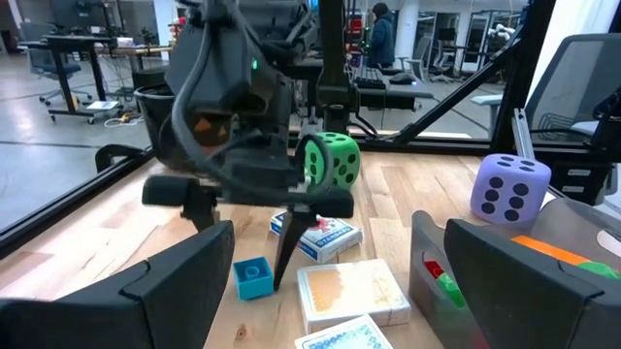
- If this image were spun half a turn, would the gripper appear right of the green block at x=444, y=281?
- yes
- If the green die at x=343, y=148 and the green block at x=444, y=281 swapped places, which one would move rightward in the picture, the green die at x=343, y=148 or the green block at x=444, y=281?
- the green die
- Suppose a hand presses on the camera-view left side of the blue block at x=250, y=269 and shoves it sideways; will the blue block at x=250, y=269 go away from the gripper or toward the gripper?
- toward the gripper
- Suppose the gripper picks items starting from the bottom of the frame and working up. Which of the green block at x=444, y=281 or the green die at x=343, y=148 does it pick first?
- the green block
